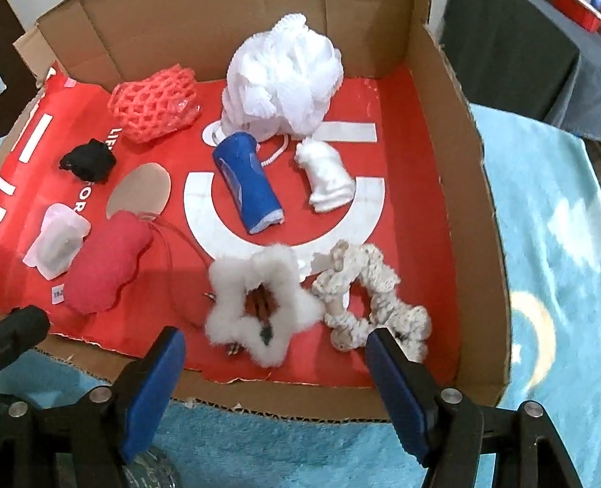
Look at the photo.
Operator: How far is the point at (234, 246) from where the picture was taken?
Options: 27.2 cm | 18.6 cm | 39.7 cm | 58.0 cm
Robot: 18.6 cm
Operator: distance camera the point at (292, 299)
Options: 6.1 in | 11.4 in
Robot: 6.1 in
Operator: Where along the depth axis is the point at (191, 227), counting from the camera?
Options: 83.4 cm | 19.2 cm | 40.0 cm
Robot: 19.2 cm
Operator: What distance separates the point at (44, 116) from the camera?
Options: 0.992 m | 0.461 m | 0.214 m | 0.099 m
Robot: 0.214 m
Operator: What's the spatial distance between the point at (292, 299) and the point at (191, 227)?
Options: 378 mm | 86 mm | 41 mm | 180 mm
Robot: 86 mm
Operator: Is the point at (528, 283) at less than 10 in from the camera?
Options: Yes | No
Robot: Yes
